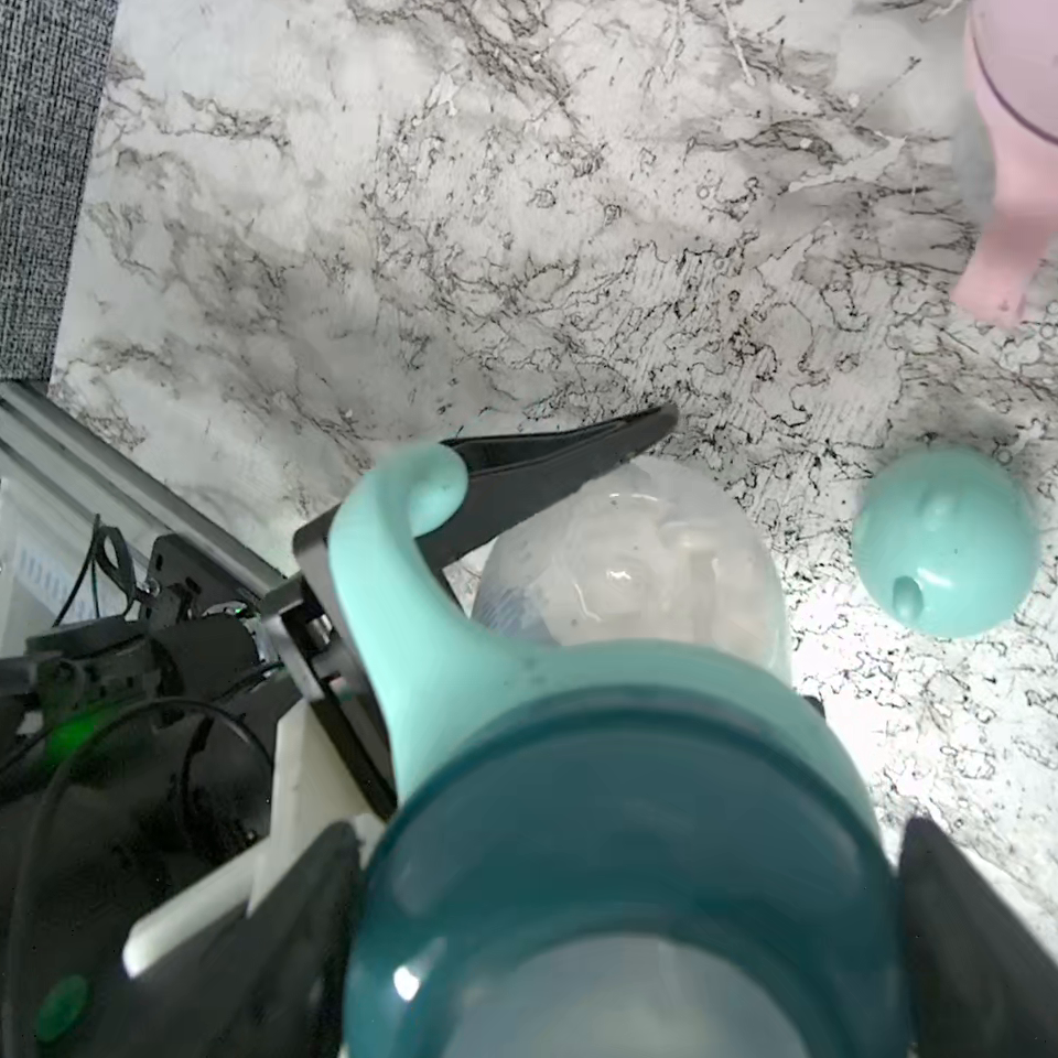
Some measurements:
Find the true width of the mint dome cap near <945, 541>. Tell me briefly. 6 cm
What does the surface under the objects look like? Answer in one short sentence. It is a pale surface with a grey, marble-like veined pattern.
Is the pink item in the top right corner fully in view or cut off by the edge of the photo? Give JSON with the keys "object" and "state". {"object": "pink item", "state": "cut off by the edge of the photo"}
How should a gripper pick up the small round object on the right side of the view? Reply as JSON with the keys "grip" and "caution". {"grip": "close the fingers gently around opposite sides of it", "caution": "its smooth, curved surface could slip or roll"}
